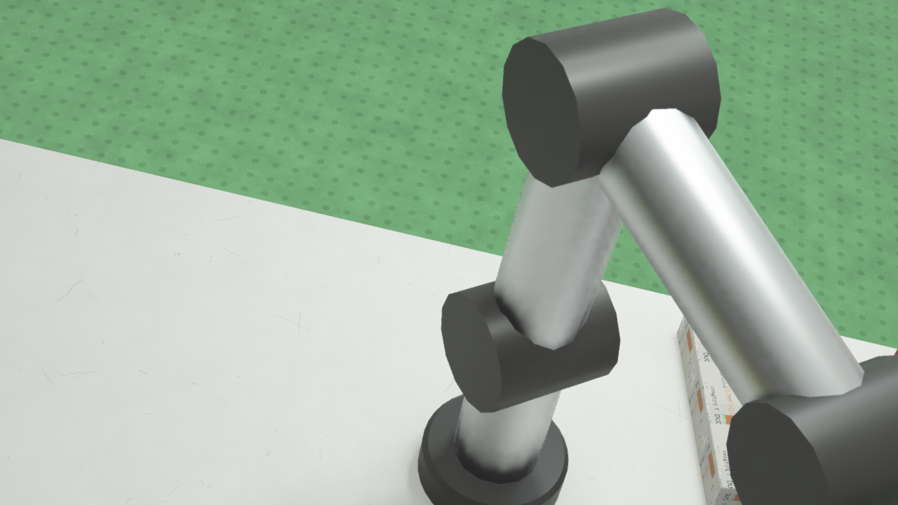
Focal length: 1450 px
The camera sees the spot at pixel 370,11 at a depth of 279.1 centimeters.
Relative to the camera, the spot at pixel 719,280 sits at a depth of 78.4 centimeters.
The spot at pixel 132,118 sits 249.4 centimeters from the camera.
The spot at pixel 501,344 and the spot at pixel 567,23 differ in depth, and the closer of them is the spot at pixel 501,344.
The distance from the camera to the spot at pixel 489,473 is 107.8 centimeters.
